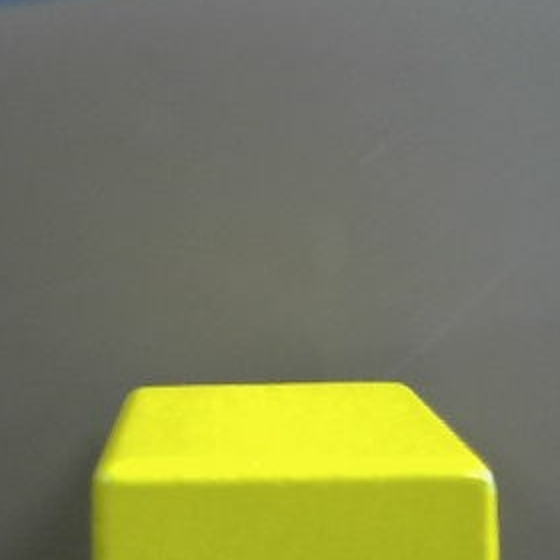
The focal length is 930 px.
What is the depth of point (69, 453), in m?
0.174
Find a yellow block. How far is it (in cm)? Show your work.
Location: (259, 505)
Endpoints: (95, 506), (495, 506)
Span in the image = 495 - 95 = 400 px
Physical span: about 5.0 cm
Distance = focal length * physical span / span in the image = 930 * 5.0 / 400 = 11.6 cm
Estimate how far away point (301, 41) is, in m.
0.182
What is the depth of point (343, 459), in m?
0.119
